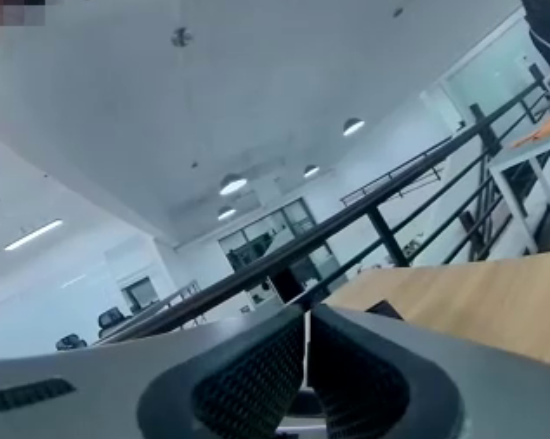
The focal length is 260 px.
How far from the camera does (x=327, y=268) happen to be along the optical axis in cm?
866.8

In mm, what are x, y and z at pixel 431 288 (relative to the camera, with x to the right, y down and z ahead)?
(401, 194, 617)

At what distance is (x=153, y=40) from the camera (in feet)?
7.883

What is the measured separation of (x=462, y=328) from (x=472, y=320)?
0.026 m

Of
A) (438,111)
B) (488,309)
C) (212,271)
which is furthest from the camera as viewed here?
(212,271)

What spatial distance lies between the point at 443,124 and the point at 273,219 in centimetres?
520.5

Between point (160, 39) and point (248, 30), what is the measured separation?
114.9 centimetres

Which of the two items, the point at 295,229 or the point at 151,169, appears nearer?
the point at 151,169

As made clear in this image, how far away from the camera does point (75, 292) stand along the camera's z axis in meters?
4.857

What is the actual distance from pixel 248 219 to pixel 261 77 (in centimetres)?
442.5

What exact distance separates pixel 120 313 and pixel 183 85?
10.095ft

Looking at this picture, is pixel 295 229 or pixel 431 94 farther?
pixel 295 229

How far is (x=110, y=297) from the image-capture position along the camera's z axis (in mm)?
5068

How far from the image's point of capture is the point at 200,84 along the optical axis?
3504 millimetres

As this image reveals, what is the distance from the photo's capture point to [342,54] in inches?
170.04

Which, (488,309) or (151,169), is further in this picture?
(151,169)

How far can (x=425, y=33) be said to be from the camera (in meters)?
3.929

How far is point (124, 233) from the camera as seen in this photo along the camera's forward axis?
17.799 ft

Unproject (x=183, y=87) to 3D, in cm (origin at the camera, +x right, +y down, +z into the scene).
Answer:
(-135.9, -183.5, 338.7)

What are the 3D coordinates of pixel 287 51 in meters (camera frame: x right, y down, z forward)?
(0.141, -2.632, 3.596)

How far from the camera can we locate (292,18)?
295.3 centimetres

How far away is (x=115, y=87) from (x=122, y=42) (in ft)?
2.261

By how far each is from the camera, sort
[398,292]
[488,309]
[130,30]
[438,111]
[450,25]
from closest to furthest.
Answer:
[488,309] → [398,292] → [130,30] → [450,25] → [438,111]
